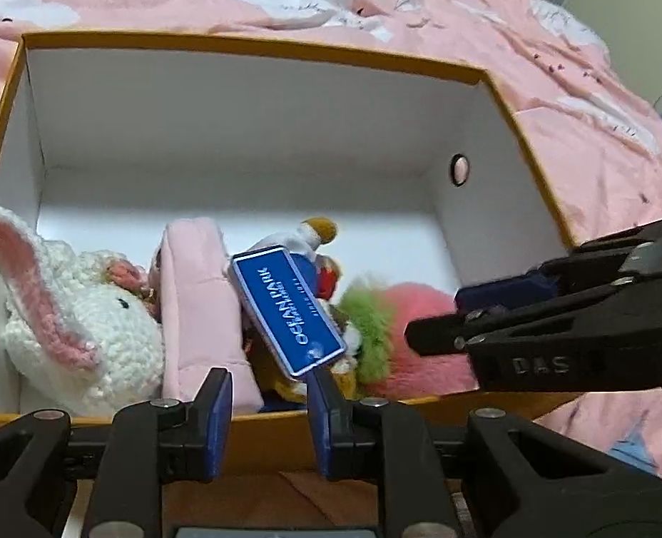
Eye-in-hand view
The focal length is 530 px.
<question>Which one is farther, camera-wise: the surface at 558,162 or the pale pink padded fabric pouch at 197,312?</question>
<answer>The surface at 558,162, by depth.</answer>
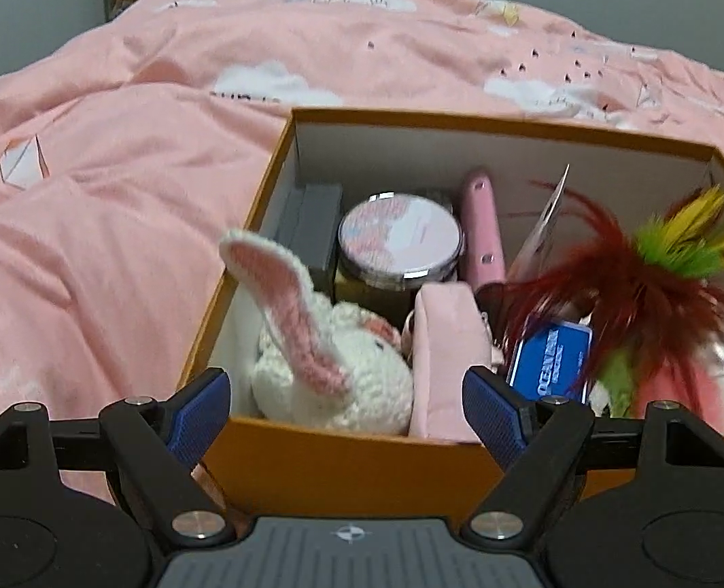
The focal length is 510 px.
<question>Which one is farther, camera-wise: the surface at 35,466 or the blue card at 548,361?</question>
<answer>The blue card at 548,361, by depth.</answer>
